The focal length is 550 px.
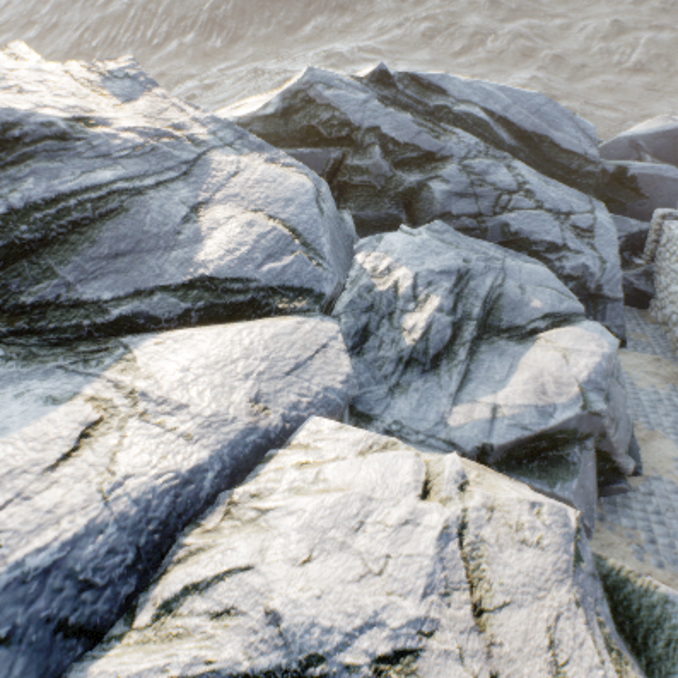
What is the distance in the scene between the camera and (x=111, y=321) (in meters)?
8.42

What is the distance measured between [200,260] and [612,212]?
16610 millimetres

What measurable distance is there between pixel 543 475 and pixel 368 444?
4.44m

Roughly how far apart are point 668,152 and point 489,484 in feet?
85.6

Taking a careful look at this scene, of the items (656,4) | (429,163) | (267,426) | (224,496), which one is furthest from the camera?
(656,4)

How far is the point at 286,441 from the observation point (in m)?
6.80

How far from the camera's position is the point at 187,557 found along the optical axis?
540cm

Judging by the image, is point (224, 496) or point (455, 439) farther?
point (455, 439)

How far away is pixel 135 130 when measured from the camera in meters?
11.3

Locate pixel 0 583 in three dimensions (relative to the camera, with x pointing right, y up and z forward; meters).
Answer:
(-2.90, -2.05, 4.94)

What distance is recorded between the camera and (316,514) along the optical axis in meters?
5.50

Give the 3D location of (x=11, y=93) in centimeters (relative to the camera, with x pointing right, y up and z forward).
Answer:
(-688, 515, 1062)

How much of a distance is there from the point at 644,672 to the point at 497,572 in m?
1.44

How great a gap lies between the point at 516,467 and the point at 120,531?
21.1ft

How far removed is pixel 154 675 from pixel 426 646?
207 cm

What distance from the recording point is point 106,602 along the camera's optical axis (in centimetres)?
518

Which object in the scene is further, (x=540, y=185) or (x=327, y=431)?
(x=540, y=185)

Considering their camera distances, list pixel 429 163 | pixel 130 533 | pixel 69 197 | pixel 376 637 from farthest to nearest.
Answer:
pixel 429 163 → pixel 69 197 → pixel 130 533 → pixel 376 637

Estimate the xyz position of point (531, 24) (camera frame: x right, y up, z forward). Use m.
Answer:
(24.81, 40.32, 65.70)

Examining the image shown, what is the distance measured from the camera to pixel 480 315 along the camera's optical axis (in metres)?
11.6

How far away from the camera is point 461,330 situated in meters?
11.2

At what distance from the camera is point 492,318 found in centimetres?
1184

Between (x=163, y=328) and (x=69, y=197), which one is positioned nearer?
(x=163, y=328)
